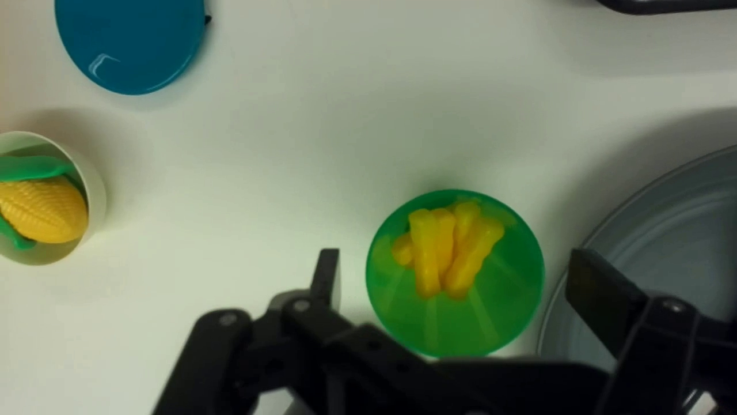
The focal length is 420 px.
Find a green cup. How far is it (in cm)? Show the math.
Position in the image: (510, 293)
Endpoints: (365, 273), (544, 273)
Apparent size = 544 − 365 = 179 px
Actual size ≈ 8.4 cm
Depth = focal length × actual size / apparent size = 420 × 8.4 / 179 = 19.7 cm
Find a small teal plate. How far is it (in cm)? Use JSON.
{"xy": [135, 40], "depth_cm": 25.8}
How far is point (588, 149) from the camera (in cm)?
24.3
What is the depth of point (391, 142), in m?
0.256
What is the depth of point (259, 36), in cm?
25.6
